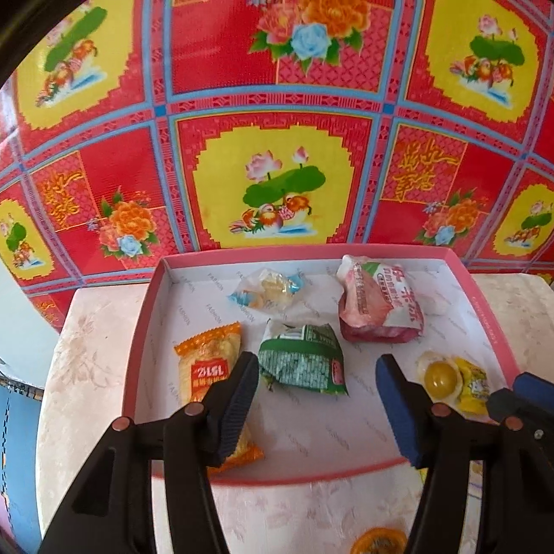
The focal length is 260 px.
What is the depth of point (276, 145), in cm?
15.2
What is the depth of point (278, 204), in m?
0.189
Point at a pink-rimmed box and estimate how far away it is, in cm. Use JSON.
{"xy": [310, 435], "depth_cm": 15.1}
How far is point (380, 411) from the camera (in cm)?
16.6
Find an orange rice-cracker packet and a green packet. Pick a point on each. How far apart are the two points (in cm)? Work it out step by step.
Orange rice-cracker packet: pixel (209, 356), depth ≈ 15.8 cm
Green packet: pixel (303, 356), depth ≈ 15.7 cm
Gap across the image ≈ 6.3 cm
Depth gap = 15.8 − 15.7 = 0.1 cm
Total distance = √(gap across the image² + depth gap²) = √(6.3² + 0.1²) = 6.3 cm
